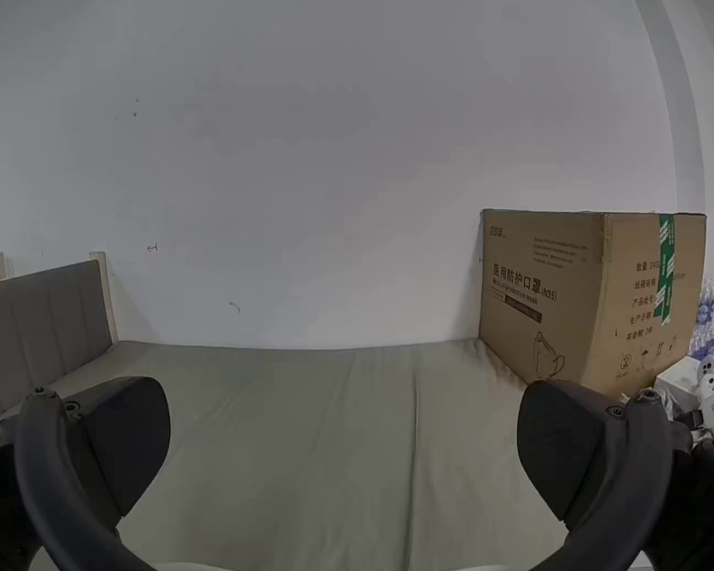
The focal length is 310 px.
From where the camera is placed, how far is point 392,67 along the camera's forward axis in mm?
911

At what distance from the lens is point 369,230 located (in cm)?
105.0

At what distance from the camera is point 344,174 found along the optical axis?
99.9 centimetres

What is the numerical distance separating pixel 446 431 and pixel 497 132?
996 millimetres

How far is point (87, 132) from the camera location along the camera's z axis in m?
0.886

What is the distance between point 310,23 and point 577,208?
1.290 metres

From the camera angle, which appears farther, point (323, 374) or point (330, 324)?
point (330, 324)

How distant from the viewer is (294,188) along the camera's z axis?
1.002 meters

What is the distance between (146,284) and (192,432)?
0.707m

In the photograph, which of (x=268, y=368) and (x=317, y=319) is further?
(x=317, y=319)

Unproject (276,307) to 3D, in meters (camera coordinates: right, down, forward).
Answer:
(-0.288, 0.083, 1.098)

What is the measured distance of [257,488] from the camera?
1.626 feet

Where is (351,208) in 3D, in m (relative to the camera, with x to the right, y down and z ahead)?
(-0.018, -0.257, 1.029)

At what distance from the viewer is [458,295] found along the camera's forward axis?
112.5cm

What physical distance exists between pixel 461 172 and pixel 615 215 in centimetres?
61.5

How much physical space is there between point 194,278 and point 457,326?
1000 mm

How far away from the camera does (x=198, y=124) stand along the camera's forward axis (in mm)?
925

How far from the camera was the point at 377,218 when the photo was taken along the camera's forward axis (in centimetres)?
104.1

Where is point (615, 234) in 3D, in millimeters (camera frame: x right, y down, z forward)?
(531, -78, 496)

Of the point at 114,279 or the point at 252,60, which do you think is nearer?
the point at 252,60

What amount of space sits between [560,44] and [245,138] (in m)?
1.394
